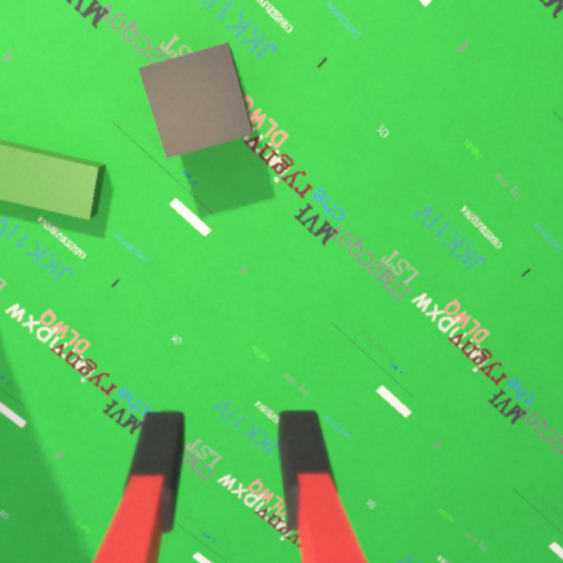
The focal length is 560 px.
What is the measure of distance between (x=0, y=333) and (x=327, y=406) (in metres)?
0.298

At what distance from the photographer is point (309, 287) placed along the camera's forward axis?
48.8cm

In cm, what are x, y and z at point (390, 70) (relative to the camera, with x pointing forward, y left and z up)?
(43.3, -8.5, 16.5)

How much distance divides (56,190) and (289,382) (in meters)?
0.258

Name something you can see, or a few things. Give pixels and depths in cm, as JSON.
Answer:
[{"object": "block", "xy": [196, 100], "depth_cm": 37.4}]

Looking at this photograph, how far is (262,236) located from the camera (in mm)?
471

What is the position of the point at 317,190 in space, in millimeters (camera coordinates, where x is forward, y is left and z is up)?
(461, -30, 75)

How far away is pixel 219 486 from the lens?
54.7 centimetres

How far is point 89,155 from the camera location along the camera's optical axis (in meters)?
0.443

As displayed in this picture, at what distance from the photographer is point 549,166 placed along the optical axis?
0.463m

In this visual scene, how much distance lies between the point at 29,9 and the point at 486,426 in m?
0.526

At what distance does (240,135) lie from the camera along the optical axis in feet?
1.256

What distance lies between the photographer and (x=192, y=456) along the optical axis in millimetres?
536

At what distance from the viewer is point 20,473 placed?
53.3cm
